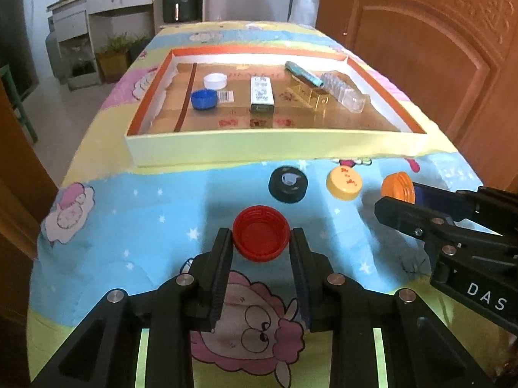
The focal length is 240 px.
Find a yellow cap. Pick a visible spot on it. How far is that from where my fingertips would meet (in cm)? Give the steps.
Where the fingertips would meet: at (262, 235), depth: about 13.1 cm
Yellow cap: at (344, 182), depth: about 18.4 cm
Forward = object depth - fingertip depth = 18.4 - 13.1 = 5.3 cm
Right of the fingertips: about 6.6 cm
Down from the fingertips: about -2.8 cm
Total distance = sqrt(forward^2 + right^2 + down^2) = sqrt(5.3^2 + 6.6^2 + (-2.8)^2) = 8.9 cm
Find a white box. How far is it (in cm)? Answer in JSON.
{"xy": [262, 94], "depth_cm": 25.7}
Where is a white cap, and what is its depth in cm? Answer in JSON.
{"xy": [215, 81], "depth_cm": 27.9}
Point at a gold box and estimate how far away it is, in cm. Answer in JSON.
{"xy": [311, 96], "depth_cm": 27.4}
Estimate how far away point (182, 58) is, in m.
0.327
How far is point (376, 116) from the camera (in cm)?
28.0
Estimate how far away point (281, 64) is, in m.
0.360
